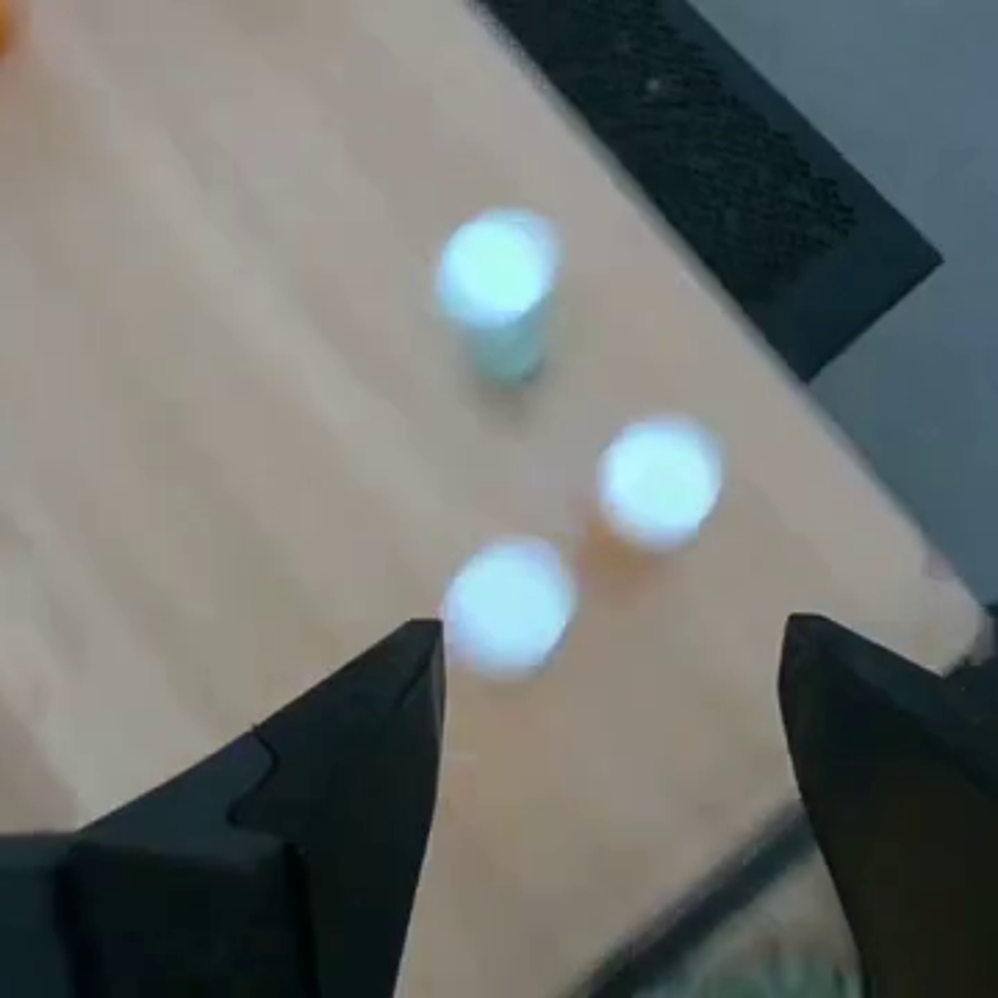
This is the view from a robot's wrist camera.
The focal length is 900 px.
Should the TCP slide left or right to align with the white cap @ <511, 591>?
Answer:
left
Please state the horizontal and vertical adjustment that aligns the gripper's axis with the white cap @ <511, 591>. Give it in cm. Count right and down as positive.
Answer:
[-1.6, 3.1]
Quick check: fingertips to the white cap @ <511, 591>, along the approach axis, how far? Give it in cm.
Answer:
8.1
